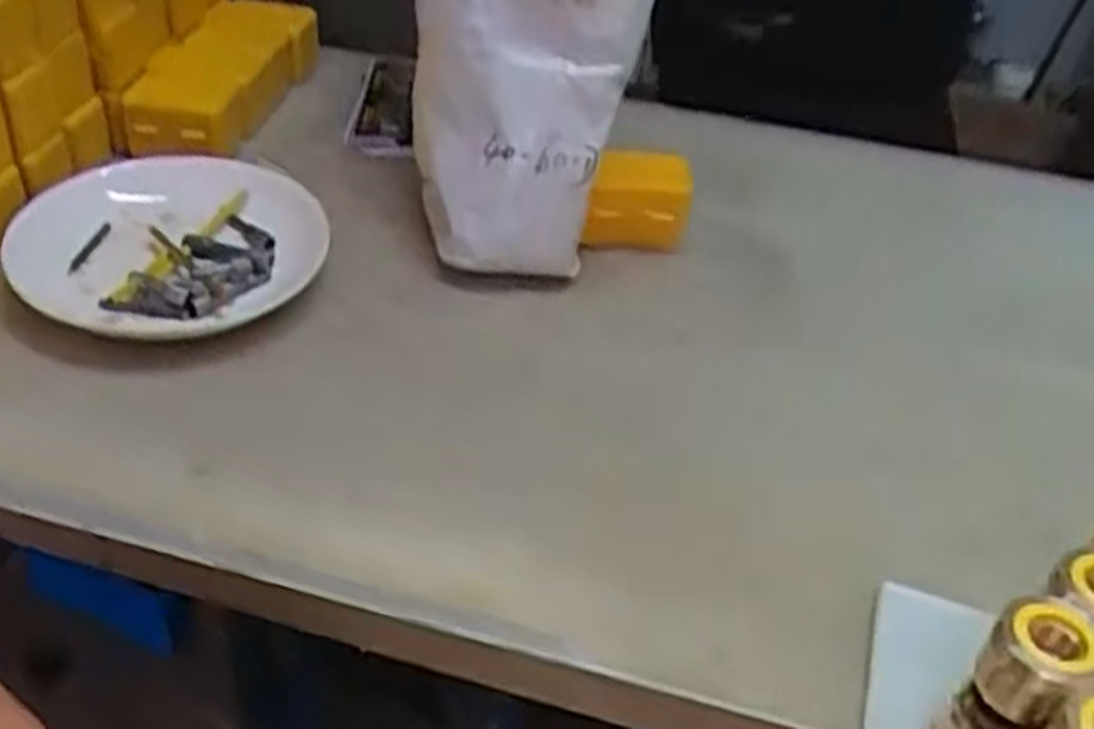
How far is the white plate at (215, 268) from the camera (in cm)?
72.1
